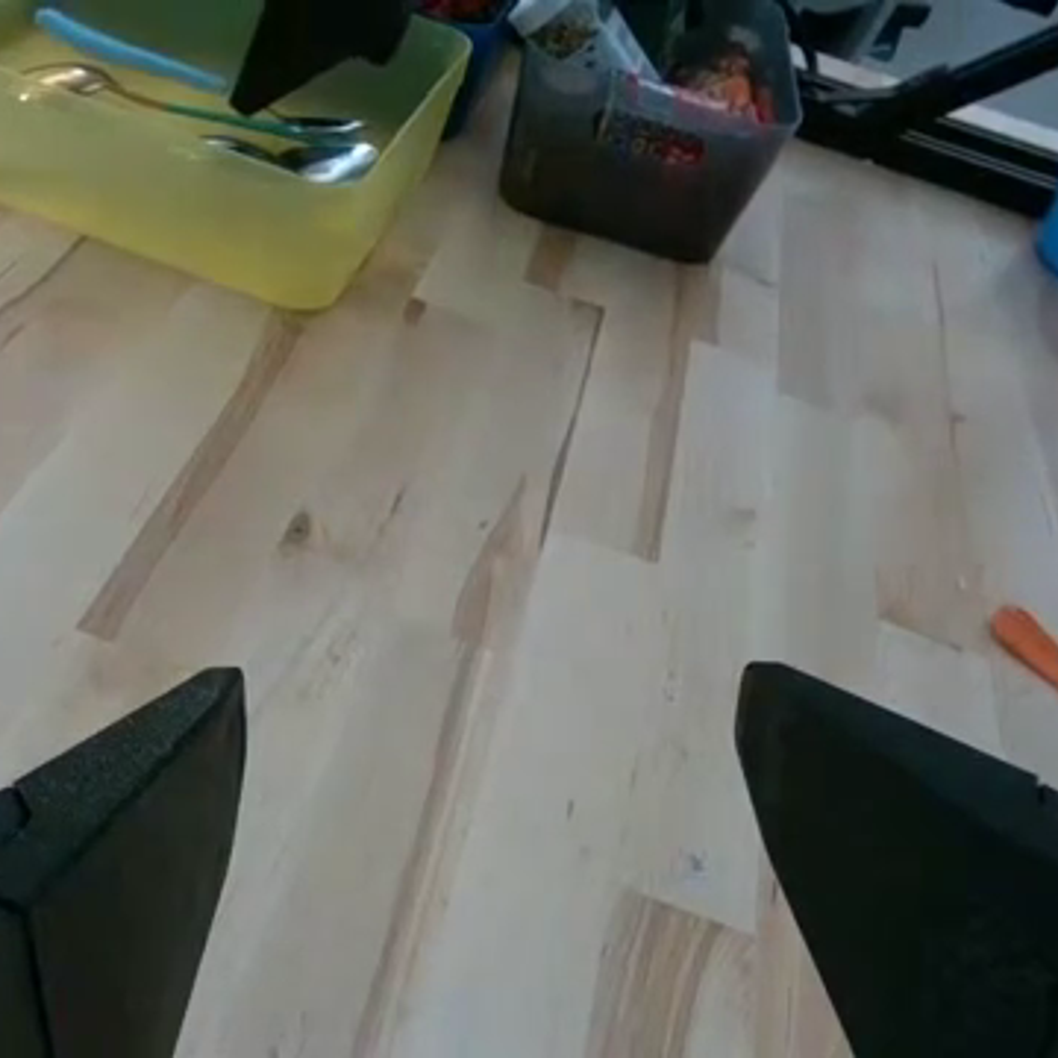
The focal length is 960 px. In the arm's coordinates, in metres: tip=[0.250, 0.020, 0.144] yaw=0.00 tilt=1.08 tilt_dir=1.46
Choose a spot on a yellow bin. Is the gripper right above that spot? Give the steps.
Yellow bin: at (98, 163)
Where the gripper would land: (328, 1049)
Error right in the picture: about -0.117 m
Error up in the picture: about 0.311 m
Picture right, in the arm's axes = (cos(yaw), sin(yaw)) = (cos(0.00), sin(0.00)) = (1.000, 0.000)
Picture up, in the arm's axes = (-sin(yaw), cos(yaw)) = (0.000, 1.000)
Move = error right * picture right + error up * picture up = -0.117 * (1.000, 0.000) + 0.311 * (0.000, 1.000) = (-0.117, 0.311) m
Goal = tip + move = (0.250, 0.020) + (-0.117, 0.311) = (0.133, 0.331) m
Distance to move = sqrt((-0.117)^2 + 0.311^2) = 0.332 m
Lined up (within 0.02 m)? 0.332 >= 0.02, so no
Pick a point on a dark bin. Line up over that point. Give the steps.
Dark bin: at (653, 204)
Where the gripper would land: (328, 1049)
Error right in the picture: about 0.141 m
Error up in the picture: about 0.388 m
Picture right, in the arm's axes = (cos(yaw), sin(yaw)) = (cos(0.00), sin(0.00)) = (1.000, 0.000)
Picture up, in the arm's axes = (-sin(yaw), cos(yaw)) = (0.000, 1.000)
Move = error right * picture right + error up * picture up = 0.141 * (1.000, 0.000) + 0.388 * (0.000, 1.000) = (0.141, 0.388) m
Goal = tip + move = (0.250, 0.020) + (0.141, 0.388) = (0.391, 0.408) m
Distance to move = sqrt(0.141^2 + 0.388^2) = 0.413 m
Lined up before the move (within 0.02 m)? 0.413 >= 0.02, so no
